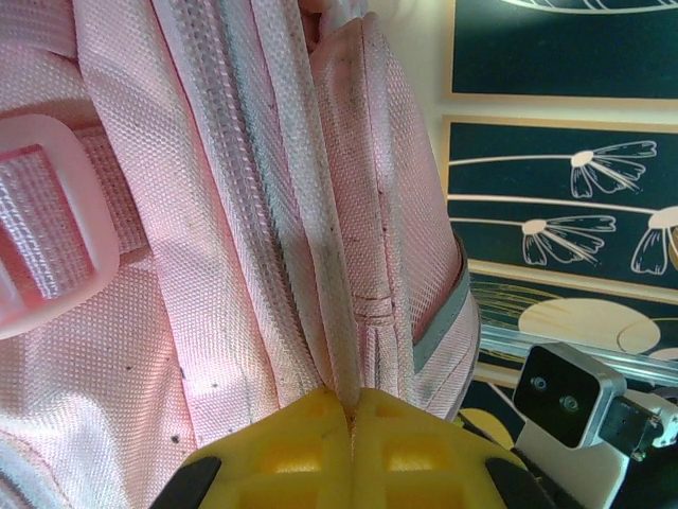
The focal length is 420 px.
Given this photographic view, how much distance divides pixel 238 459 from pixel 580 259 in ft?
2.452

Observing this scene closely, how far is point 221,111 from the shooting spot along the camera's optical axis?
0.271 feet

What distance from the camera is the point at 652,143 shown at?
0.482 meters

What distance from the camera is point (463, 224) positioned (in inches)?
27.71

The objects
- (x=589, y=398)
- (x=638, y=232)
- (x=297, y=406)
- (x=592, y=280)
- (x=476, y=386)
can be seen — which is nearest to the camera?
(x=297, y=406)

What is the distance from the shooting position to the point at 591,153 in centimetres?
51.6

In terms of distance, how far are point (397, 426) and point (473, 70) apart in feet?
1.613

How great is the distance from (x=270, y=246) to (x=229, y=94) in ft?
0.105

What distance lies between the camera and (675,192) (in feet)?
1.725

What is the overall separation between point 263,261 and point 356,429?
0.041 meters

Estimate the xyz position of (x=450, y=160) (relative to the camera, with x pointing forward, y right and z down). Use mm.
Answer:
(597, 162, -137)

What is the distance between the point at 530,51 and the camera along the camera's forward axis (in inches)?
17.30

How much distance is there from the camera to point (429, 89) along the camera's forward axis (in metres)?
0.511

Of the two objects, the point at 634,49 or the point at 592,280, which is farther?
the point at 592,280

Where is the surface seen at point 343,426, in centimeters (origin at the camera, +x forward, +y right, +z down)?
(7.3, 0.1, 2.9)

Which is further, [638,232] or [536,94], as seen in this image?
[638,232]

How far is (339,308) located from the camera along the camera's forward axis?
0.280 feet
